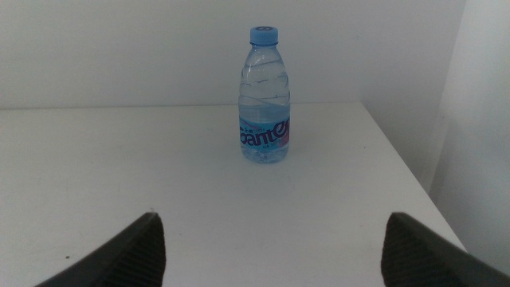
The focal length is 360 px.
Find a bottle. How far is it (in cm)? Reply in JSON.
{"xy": [264, 94], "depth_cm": 41.7}
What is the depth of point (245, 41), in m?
0.581
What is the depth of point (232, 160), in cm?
47.3
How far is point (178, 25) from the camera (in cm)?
56.7
